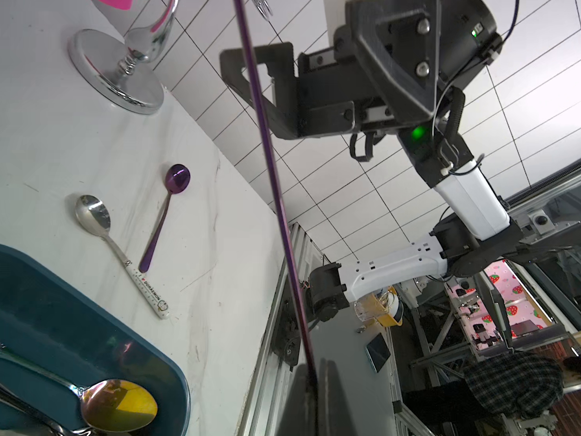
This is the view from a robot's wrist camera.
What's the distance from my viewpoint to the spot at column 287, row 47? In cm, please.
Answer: Approx. 18.0 centimetres.
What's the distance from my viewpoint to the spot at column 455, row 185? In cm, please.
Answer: Approx. 32.2 centimetres.
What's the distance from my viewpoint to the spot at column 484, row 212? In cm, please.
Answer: Approx. 35.1 centimetres.
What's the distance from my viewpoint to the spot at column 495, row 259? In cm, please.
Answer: Approx. 40.4 centimetres.
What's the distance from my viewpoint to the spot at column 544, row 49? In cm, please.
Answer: Approx. 49.9 centimetres.
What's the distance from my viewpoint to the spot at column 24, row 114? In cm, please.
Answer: Approx. 36.0 centimetres.
